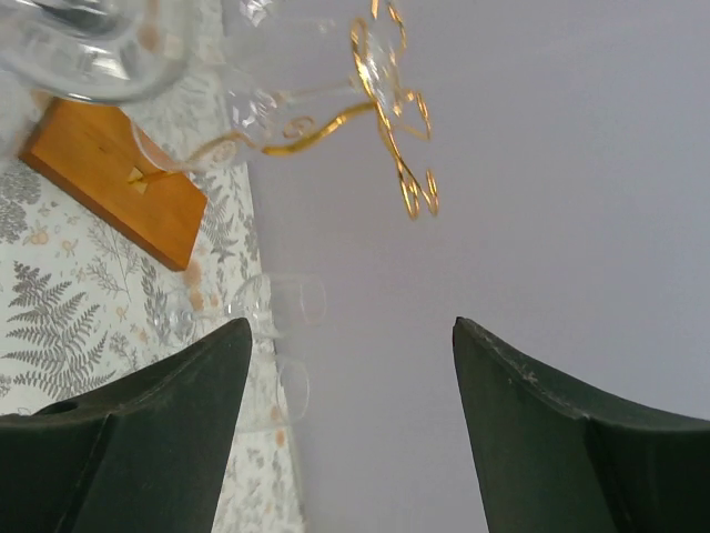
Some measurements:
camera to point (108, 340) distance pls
Estimated at 45.5 centimetres.
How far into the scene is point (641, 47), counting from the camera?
Roughly 57.2 centimetres from the viewpoint.
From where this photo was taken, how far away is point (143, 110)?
About 54.8 centimetres.
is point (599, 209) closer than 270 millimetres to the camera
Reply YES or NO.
NO
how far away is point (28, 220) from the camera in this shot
Depth: 39.5 centimetres.
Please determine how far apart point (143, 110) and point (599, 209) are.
It's about 62.2 centimetres.
